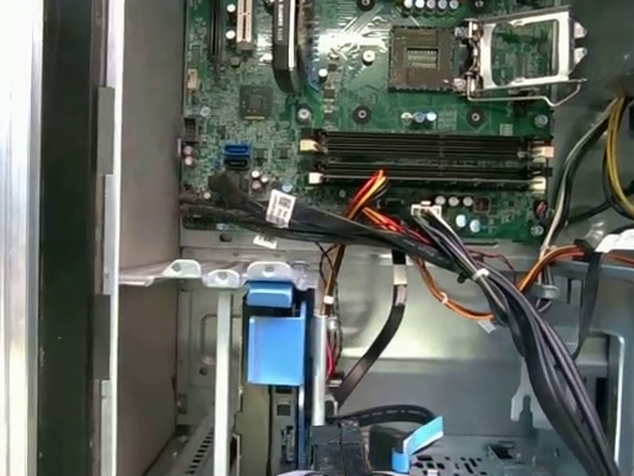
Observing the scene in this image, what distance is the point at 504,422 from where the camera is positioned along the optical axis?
0.344 metres

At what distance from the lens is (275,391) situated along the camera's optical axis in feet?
0.633

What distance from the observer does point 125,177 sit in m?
0.235

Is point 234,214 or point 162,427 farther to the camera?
point 162,427

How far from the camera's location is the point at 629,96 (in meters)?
0.306

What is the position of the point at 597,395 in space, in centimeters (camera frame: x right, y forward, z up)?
(19.0, 33.0, -10.6)

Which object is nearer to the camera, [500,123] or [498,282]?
[498,282]

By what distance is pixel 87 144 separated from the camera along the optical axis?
6.72 inches

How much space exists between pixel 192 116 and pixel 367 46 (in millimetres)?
126

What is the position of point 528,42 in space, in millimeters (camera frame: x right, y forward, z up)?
(139, 321, 128)

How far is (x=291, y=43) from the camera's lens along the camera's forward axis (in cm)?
25.7

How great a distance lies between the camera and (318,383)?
19.8 cm

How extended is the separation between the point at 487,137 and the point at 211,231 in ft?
0.636

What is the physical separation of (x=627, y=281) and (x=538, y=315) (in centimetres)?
4.4

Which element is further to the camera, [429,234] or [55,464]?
[429,234]

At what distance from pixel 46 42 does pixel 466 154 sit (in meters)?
0.243

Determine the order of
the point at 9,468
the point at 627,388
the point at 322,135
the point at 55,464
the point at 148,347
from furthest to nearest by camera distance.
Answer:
the point at 9,468
the point at 322,135
the point at 148,347
the point at 627,388
the point at 55,464

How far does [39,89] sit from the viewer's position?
0.171 meters

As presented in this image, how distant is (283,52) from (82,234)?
14.6 cm

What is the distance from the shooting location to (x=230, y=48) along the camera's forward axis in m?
0.325

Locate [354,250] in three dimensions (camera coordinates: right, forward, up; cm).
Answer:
(2.6, 33.8, -0.9)

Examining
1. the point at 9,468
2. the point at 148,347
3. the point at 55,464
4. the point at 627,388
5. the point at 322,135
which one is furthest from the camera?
the point at 9,468
